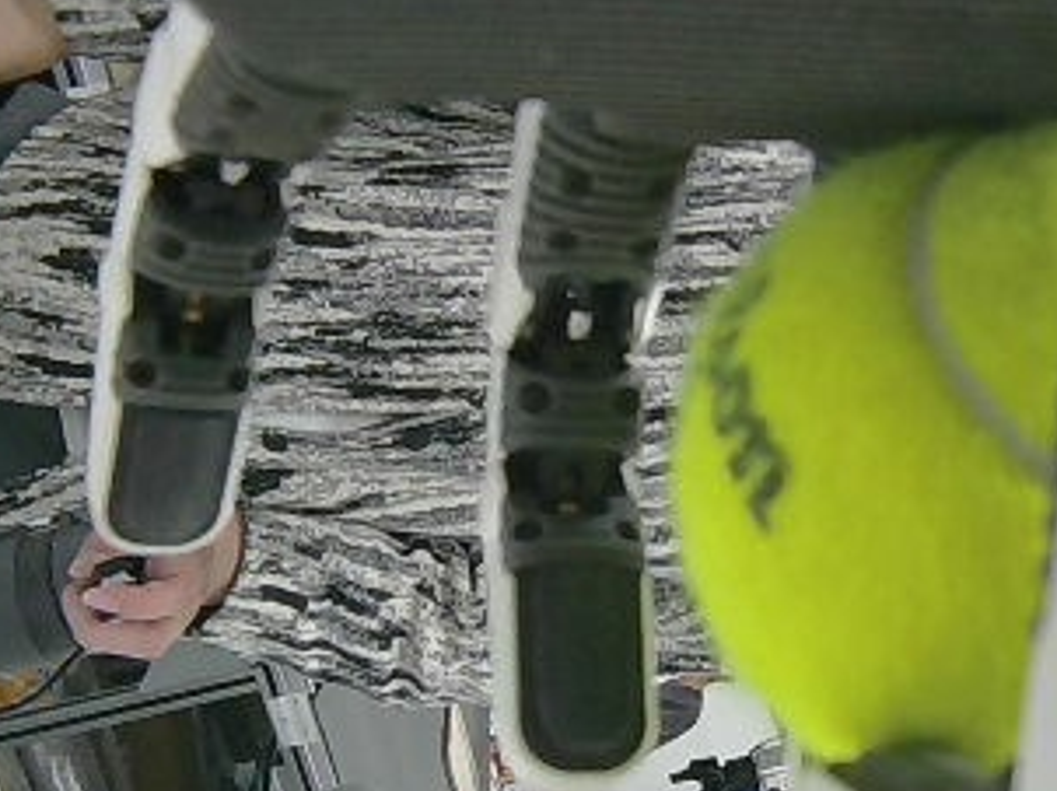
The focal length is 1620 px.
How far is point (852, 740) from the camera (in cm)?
10.5
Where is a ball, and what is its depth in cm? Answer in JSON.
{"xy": [890, 449], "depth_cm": 10.1}
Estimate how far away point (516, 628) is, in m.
0.200
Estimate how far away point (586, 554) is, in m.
0.199
